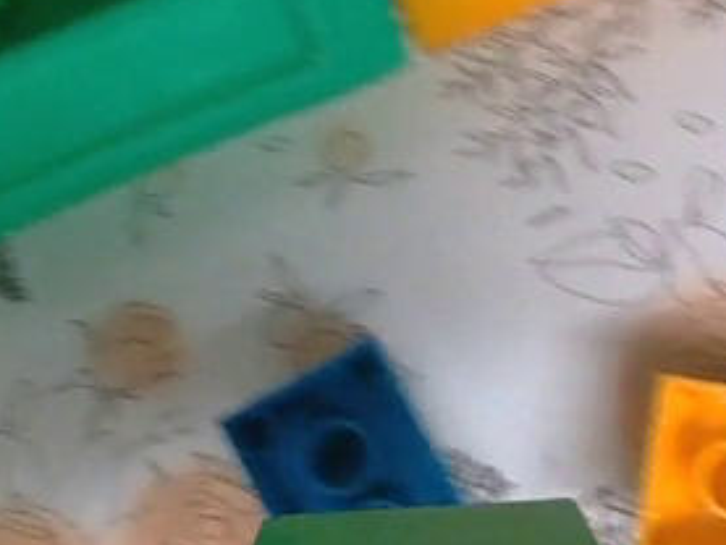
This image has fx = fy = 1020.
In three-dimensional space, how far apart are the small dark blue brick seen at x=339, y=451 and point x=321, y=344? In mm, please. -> 28 millimeters.
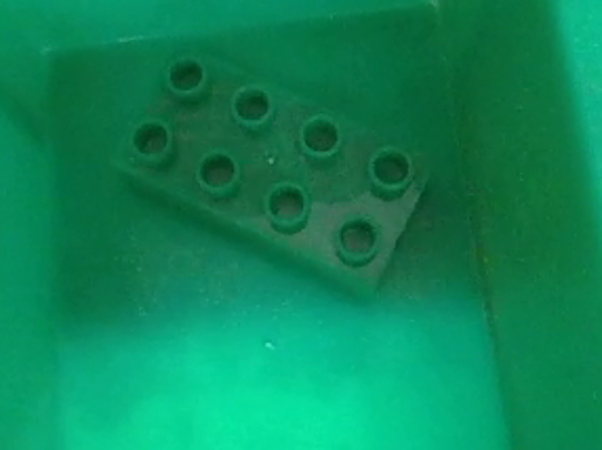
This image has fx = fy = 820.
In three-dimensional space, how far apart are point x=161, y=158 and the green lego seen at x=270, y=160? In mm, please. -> 24 millimeters.
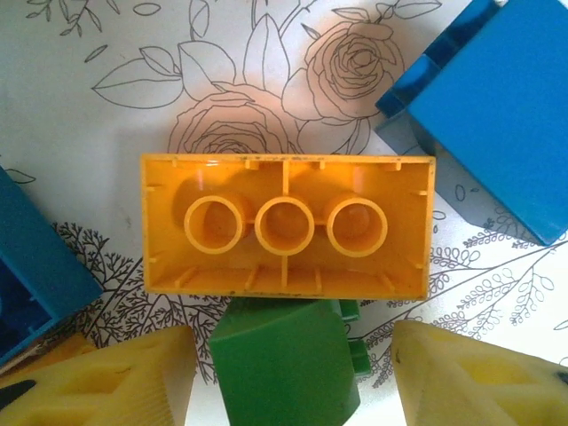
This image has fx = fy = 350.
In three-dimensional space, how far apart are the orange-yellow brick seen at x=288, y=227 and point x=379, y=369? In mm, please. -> 52 millimeters.
